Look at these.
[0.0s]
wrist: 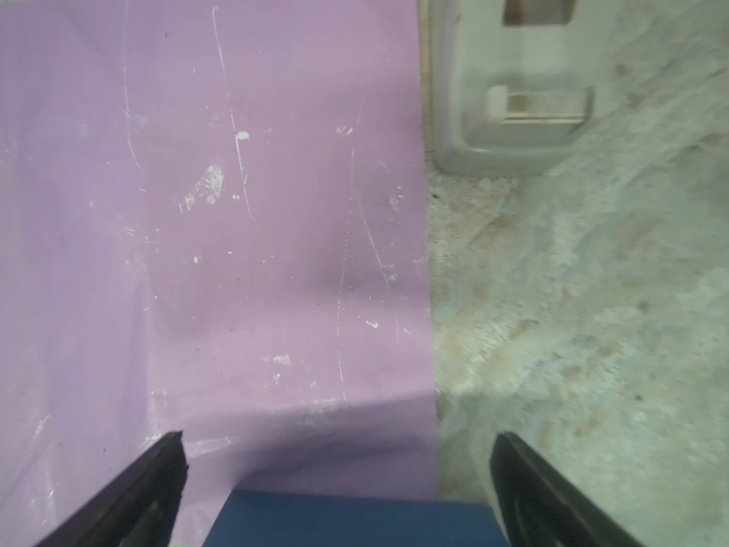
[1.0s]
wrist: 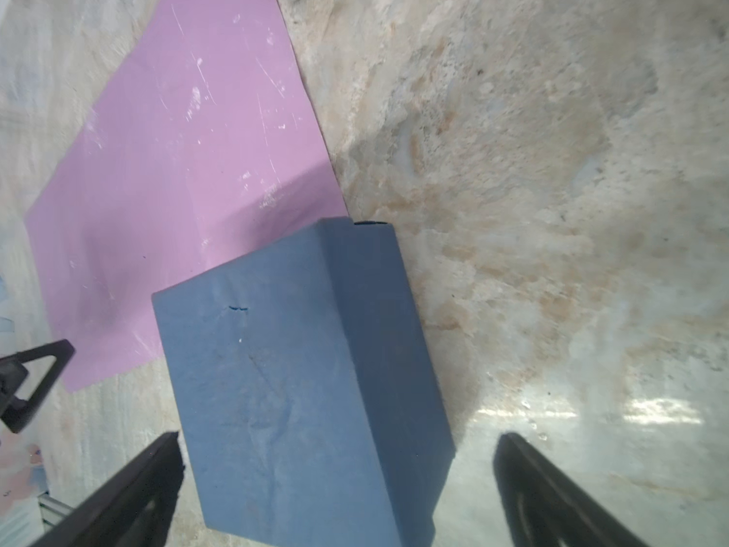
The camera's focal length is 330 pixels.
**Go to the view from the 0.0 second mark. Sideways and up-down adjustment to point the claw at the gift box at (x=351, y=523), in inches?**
0.3 in right and 2.9 in down.

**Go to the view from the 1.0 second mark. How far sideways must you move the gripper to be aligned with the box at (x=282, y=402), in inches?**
0.9 in left.

